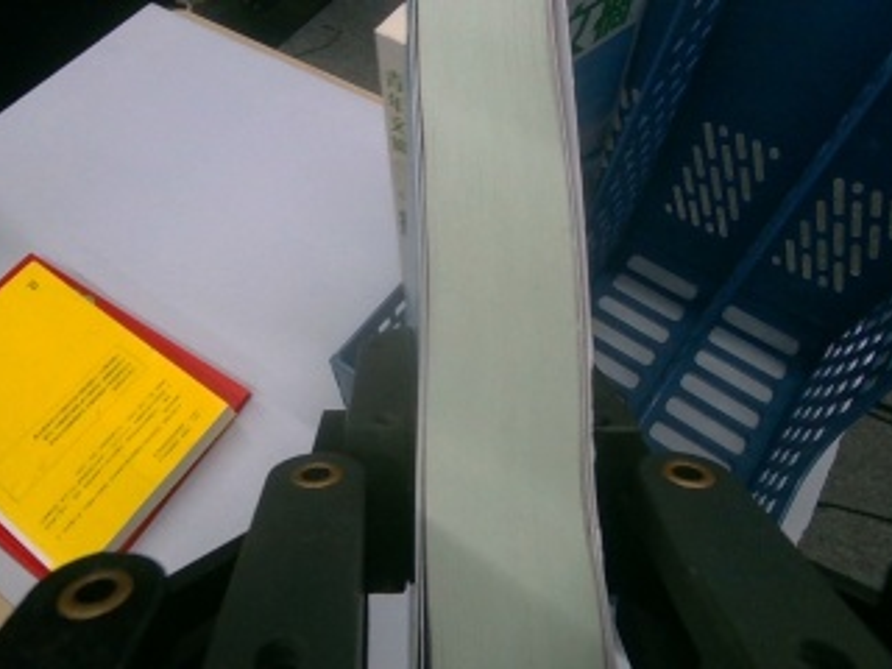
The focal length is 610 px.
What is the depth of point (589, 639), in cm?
6.6
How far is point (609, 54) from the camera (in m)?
0.349
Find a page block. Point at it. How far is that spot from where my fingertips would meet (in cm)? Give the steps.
Where the fingertips would meet: pixel (456, 370), depth ≈ 11.2 cm
Page block: pixel (497, 347), depth ≈ 7.5 cm
Forward = object depth - fingertip depth = 7.5 - 11.2 = -3.7 cm
Right of the fingertips ≈ 0.2 cm
Down from the fingertips ≈ -0.5 cm
Straight-line distance = √(forward² + right² + down²) = √((-3.7)² + 0.2² + (-0.5)²) = 3.7 cm
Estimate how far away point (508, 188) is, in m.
0.080
